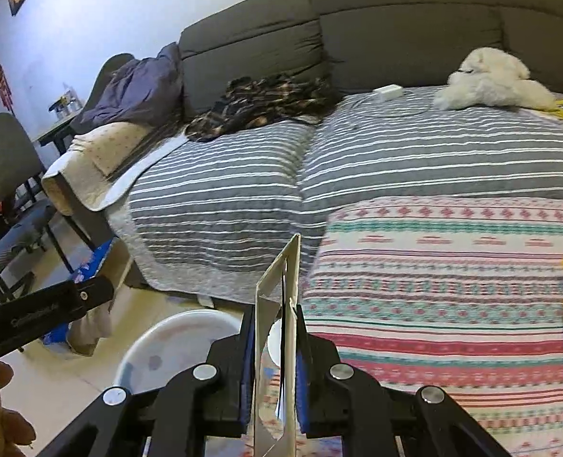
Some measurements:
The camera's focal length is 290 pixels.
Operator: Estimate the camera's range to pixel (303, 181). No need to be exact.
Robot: About 477 mm.
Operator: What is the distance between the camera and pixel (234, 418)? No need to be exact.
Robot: About 61 mm.
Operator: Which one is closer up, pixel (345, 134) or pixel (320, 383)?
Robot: Pixel (320, 383).
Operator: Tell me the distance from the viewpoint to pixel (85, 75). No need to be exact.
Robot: About 1333 mm.
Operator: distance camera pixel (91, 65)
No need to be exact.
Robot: About 1278 mm.
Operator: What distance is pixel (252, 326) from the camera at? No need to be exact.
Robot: About 100 mm.
